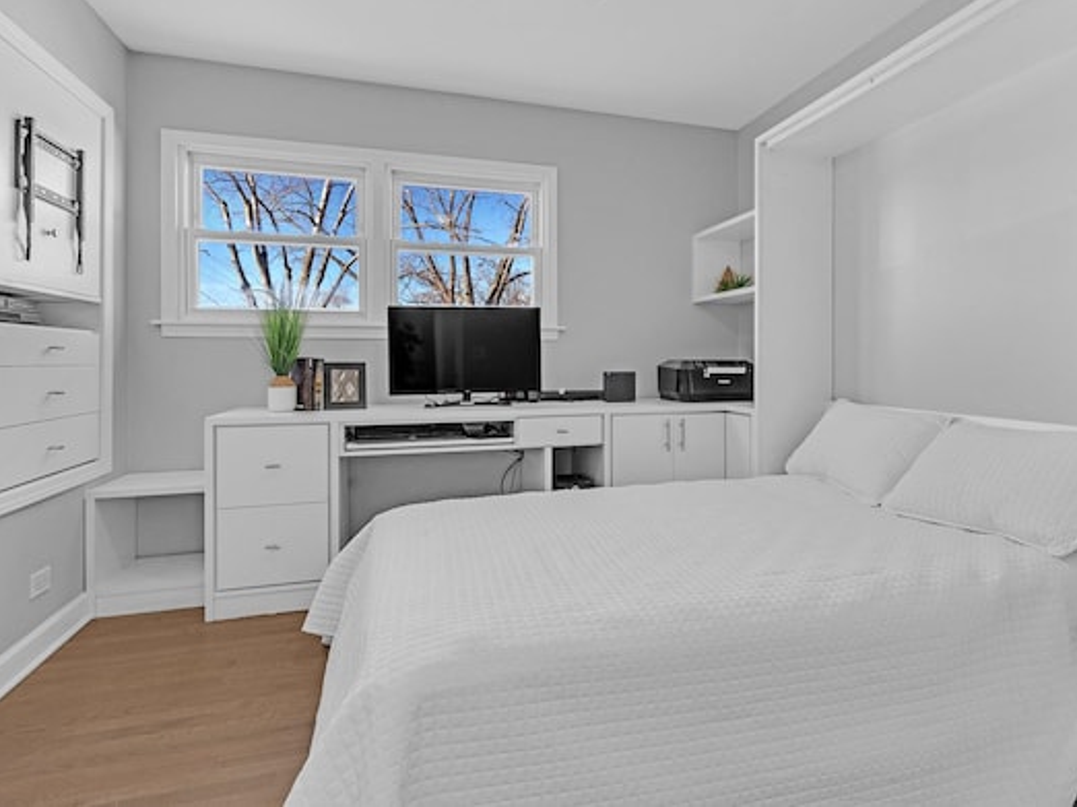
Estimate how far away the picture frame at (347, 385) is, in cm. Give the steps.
Edge pixels: (345, 362), (345, 408)
Real size ≈ 22.5 cm
Size in the image = 408 - 362 = 46 px
Focal length ≈ 700 px
Distance from the camera = focal length · real size / size in the image = 700 · 22.5 / 46 = 342.4 cm
